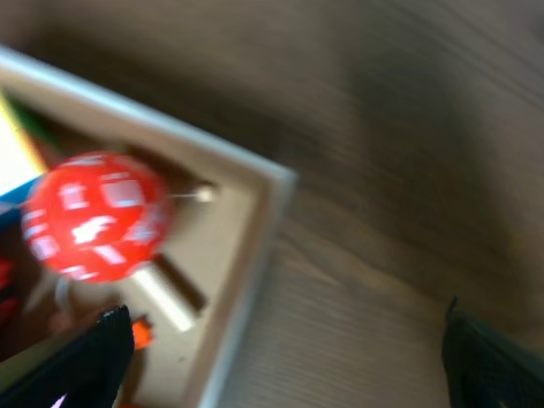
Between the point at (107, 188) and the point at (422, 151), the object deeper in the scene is the point at (422, 151).
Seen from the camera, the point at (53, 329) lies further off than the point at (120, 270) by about 52 mm.
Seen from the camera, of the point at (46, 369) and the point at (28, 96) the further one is the point at (28, 96).
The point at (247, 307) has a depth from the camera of 236 mm.
